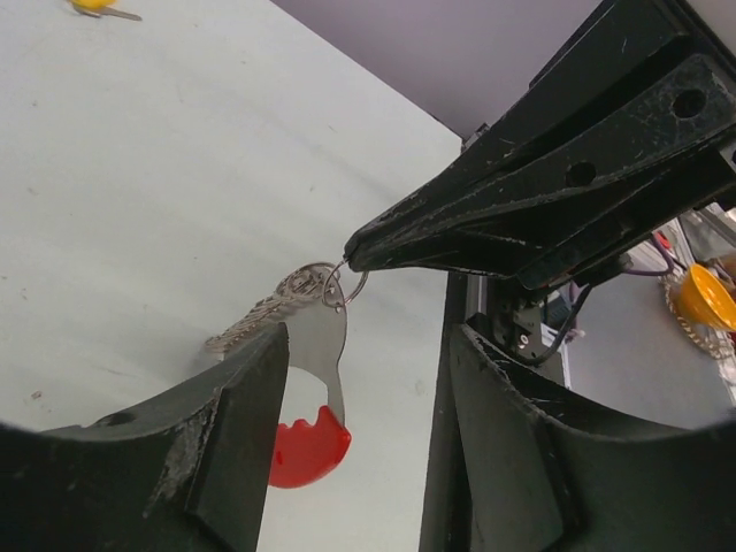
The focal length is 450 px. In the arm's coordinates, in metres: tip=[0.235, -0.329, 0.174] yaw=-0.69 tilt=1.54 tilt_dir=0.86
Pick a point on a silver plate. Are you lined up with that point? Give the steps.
Silver plate: at (324, 342)
Spot straight below the gripper: (225, 457)
Error right in the image: about 0.002 m
Error up in the image: about 0.016 m
Image right, in the arm's axes = (cos(yaw), sin(yaw)) = (cos(-0.69), sin(-0.69)) = (0.771, -0.637)
Image up, in the arm's axes = (-sin(yaw), cos(yaw)) = (0.637, 0.771)
Move = error right * image right + error up * image up = 0.002 * (0.771, -0.637) + 0.016 * (0.637, 0.771) = (0.012, 0.011) m
Target = tip + move = (0.235, -0.329) + (0.012, 0.011) = (0.247, -0.318) m
Distance to move = sqrt(0.012^2 + 0.011^2) = 0.016 m
Lined up (within 0.02 m)? 0.016 < 0.02, so yes
